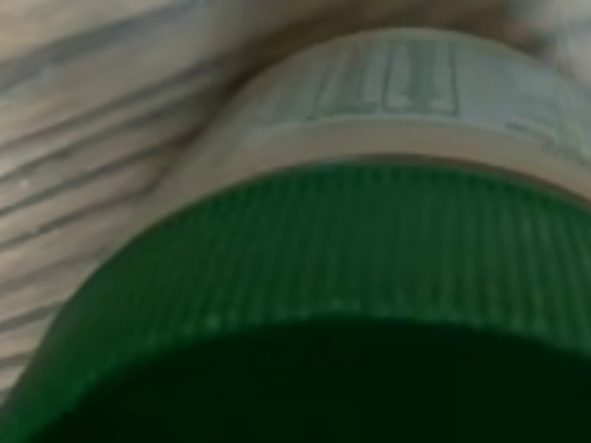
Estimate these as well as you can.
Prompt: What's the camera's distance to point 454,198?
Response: Point 454,198 sits about 66 millimeters away.

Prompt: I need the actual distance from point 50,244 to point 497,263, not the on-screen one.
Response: About 105 millimeters.

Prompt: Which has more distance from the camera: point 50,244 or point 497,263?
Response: Point 50,244 is the farther one.

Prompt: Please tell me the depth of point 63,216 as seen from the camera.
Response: 151 millimeters.

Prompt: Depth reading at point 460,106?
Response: Approximately 90 millimeters.

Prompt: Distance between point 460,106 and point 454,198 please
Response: I'd say 26 millimeters.

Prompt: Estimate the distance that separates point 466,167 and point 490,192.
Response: Around 4 millimeters.

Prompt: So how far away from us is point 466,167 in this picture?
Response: Maybe 71 millimeters.

